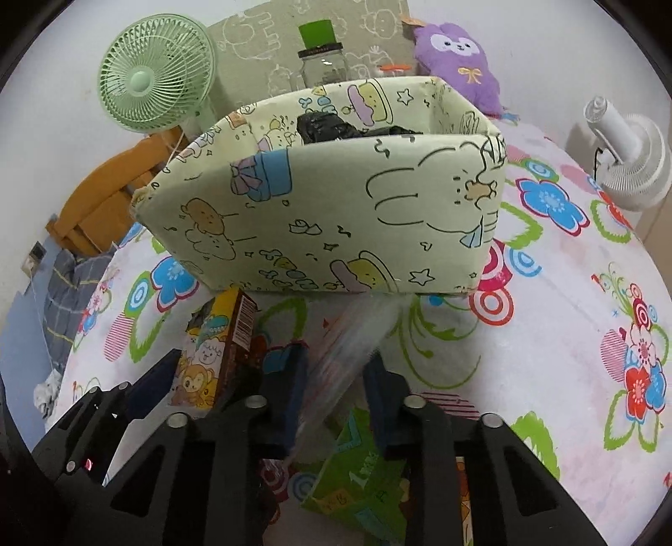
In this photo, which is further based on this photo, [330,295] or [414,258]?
[330,295]

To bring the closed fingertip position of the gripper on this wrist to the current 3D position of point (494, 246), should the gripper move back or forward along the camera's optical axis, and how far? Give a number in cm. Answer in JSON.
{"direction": "forward", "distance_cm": 2.7}

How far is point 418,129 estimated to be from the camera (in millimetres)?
185

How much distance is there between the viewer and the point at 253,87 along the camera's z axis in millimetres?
411

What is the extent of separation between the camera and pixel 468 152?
0.070m

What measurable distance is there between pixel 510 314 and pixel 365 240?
9.9cm

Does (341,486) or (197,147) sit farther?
(197,147)

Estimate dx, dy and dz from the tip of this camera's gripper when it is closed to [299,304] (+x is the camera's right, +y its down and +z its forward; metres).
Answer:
(-0.024, -0.026, 0.037)

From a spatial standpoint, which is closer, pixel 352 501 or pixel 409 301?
pixel 352 501

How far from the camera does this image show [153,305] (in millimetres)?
207

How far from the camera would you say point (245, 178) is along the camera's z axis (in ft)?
0.305

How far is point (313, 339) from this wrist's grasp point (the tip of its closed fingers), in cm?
2.6

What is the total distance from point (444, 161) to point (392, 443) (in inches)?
3.59

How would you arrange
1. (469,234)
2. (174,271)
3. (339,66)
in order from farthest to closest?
(339,66) > (174,271) > (469,234)

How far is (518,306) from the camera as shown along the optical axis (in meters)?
0.129

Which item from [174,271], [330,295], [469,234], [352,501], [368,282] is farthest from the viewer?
[174,271]

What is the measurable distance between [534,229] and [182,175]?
27.1cm

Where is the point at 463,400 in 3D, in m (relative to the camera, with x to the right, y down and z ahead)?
(0.065, 0.057, 0.110)

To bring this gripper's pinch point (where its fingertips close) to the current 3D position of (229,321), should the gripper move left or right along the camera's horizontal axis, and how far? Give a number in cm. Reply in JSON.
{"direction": "left", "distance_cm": 5.7}

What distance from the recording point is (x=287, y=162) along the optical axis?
86 mm

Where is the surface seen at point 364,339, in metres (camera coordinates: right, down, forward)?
(0.017, 0.029, 0.139)

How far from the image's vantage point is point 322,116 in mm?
162

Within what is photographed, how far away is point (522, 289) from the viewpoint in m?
0.134

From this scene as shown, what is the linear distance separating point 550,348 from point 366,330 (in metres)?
0.113

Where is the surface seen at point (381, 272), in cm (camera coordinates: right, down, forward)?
(2.4, -0.8, 13.2)

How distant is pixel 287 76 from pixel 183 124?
278 millimetres

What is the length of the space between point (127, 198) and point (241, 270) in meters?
0.787
